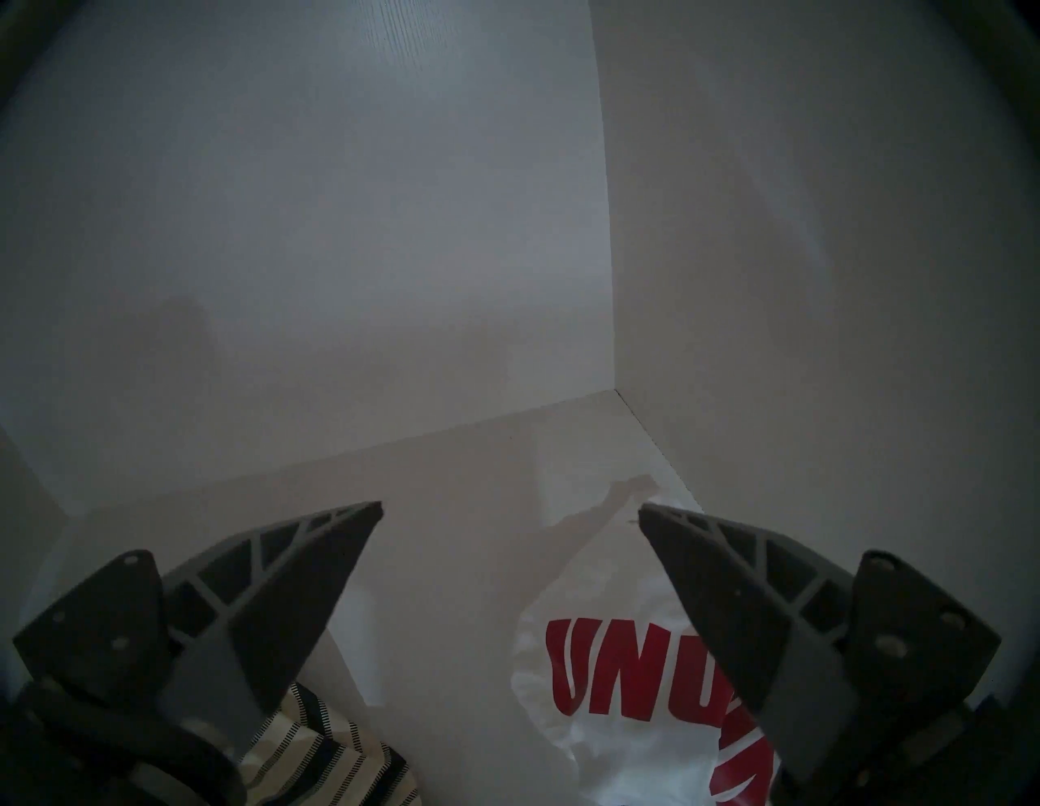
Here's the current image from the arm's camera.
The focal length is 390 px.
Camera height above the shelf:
329 mm
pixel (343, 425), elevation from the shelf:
46 mm
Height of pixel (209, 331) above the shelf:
214 mm
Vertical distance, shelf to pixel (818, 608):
255 mm
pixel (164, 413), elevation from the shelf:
130 mm
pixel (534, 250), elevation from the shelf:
214 mm
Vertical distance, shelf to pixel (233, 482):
0 mm
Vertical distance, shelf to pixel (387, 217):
279 mm
